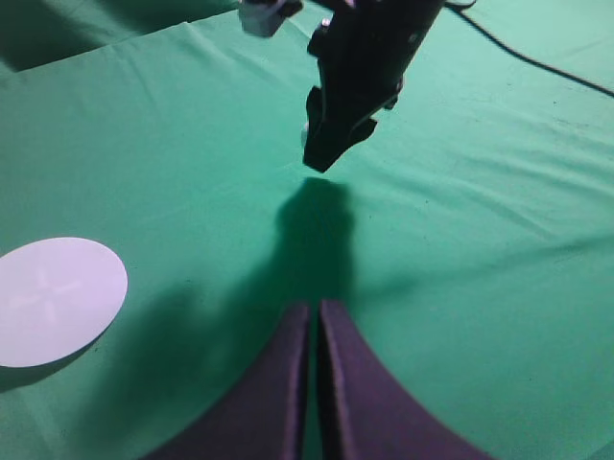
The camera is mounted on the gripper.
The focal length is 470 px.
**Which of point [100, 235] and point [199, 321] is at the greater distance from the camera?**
point [100, 235]

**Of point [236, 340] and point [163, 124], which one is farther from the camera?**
point [163, 124]

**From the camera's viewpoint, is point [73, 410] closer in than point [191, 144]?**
Yes

